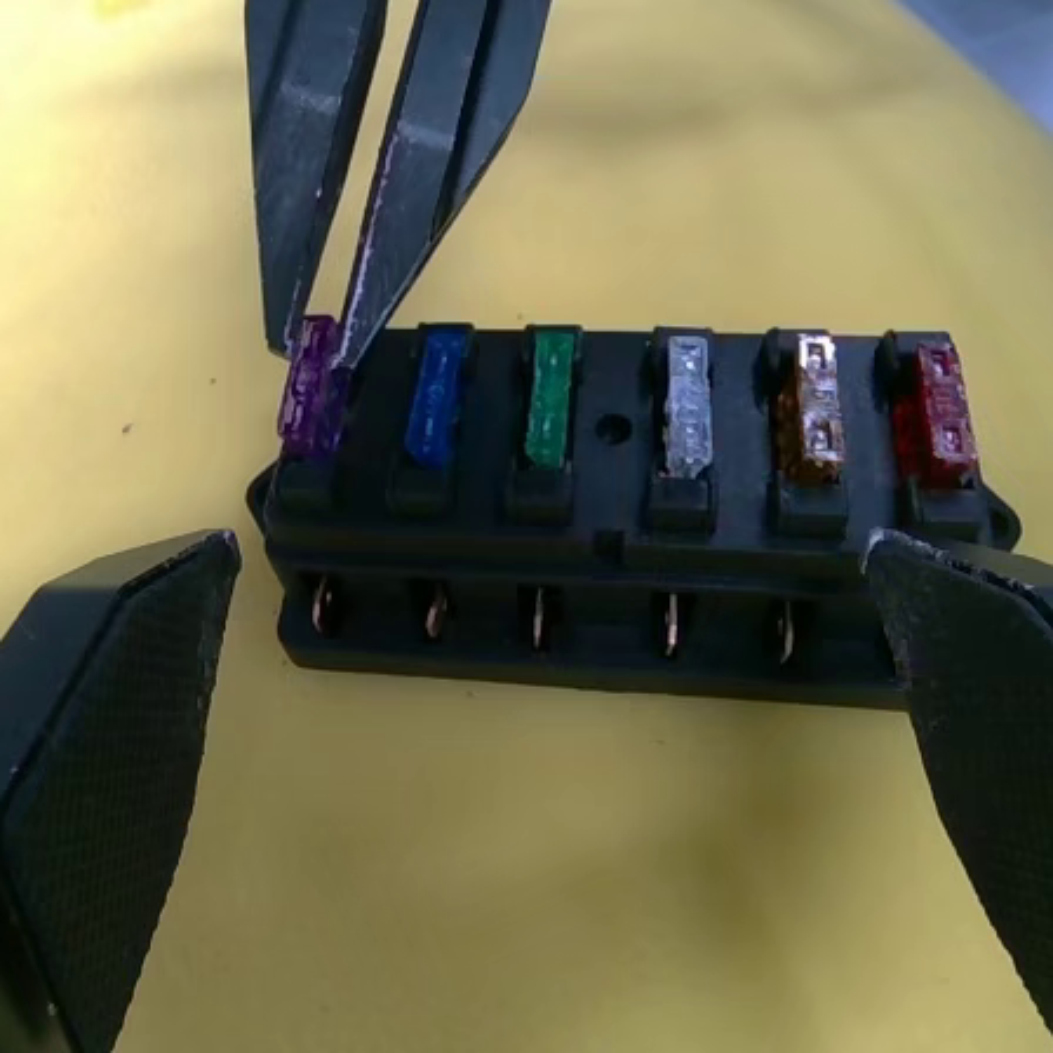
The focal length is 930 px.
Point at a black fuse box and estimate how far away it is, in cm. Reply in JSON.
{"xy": [713, 584], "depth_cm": 11.4}
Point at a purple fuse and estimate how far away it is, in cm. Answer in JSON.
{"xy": [311, 412], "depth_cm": 11.8}
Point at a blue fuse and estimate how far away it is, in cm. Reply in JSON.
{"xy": [438, 393], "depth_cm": 12.0}
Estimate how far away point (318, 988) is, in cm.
11.0
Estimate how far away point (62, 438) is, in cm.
16.6
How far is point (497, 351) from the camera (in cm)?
12.9
